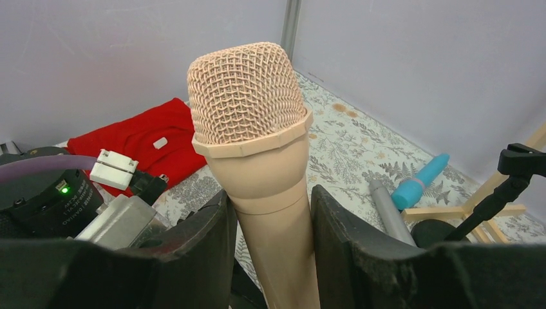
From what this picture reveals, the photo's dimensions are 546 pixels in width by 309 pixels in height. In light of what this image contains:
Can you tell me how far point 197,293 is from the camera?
7.5 cm

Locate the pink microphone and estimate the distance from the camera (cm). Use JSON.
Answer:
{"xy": [248, 103], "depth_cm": 9.6}

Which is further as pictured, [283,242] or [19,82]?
[19,82]

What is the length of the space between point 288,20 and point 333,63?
188mm

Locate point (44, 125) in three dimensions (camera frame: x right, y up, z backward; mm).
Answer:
(-462, 64, -551)

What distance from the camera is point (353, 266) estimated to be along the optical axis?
0.068m

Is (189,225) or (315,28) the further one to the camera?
(315,28)

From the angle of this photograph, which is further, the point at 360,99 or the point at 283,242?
the point at 360,99

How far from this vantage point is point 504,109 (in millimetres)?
547

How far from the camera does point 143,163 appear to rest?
50.5cm

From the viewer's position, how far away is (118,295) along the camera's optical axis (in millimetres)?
45

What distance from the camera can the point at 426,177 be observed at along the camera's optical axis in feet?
1.846

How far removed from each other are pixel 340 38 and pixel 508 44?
367 millimetres

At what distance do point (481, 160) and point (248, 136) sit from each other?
2.291 ft

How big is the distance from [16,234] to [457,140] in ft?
2.444

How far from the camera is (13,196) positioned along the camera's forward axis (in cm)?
15.5

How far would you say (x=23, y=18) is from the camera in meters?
0.444

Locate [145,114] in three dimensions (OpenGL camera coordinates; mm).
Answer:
(-282, 94, -599)
